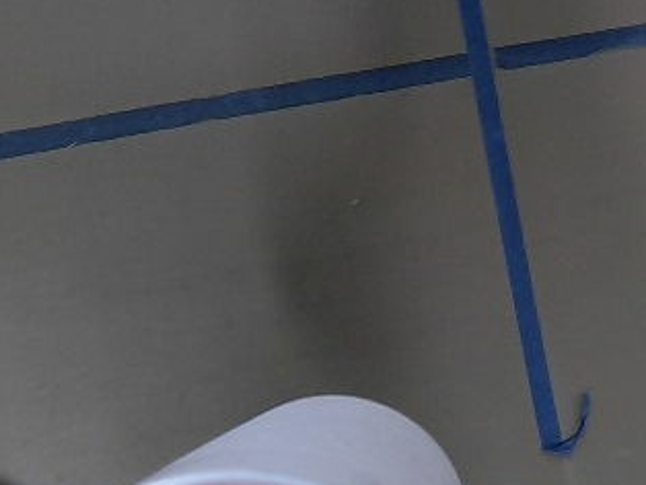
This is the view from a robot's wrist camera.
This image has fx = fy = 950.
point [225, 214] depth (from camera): 41 centimetres
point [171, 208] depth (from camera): 41 centimetres
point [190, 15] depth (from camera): 41 centimetres
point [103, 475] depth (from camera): 40 centimetres
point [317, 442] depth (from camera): 18 centimetres
